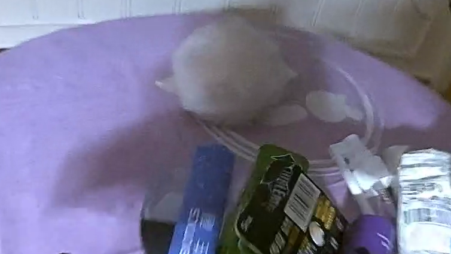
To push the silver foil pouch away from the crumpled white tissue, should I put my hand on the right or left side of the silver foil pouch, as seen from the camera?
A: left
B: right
A: left
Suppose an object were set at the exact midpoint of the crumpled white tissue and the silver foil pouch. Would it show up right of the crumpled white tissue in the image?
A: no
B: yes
B: yes
